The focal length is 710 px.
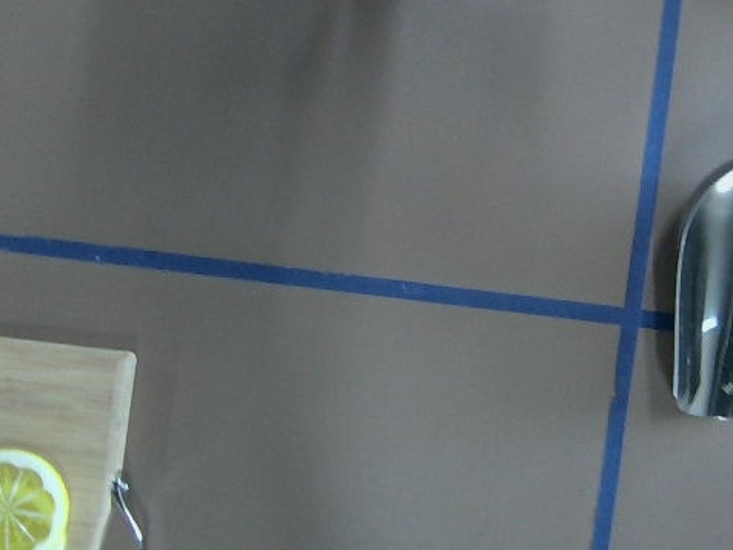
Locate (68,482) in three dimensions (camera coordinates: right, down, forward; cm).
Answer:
(-14.6, 10.2, 36.1)

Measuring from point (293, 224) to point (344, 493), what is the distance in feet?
0.474

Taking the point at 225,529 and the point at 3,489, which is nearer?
the point at 3,489

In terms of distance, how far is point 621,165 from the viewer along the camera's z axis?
0.376m

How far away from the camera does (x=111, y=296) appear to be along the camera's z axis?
0.374 meters

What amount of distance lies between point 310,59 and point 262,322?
0.141 m

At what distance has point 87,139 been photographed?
370mm

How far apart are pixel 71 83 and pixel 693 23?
0.331 meters

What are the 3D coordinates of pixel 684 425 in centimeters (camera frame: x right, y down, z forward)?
(17.2, 8.2, 38.4)

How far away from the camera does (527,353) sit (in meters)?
0.381

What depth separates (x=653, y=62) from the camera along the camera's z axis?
1.227ft

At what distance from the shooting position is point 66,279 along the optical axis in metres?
0.373

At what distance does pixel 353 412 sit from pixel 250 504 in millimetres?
72

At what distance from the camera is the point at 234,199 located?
0.373 m

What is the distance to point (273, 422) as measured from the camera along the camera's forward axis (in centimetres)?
37.9

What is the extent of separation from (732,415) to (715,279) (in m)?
0.075

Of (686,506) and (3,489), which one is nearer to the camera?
(3,489)

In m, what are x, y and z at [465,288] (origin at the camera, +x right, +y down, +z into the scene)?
(0.053, 0.007, 0.378)

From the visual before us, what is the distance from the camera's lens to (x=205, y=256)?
1.228 ft

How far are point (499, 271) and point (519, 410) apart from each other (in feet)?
0.246
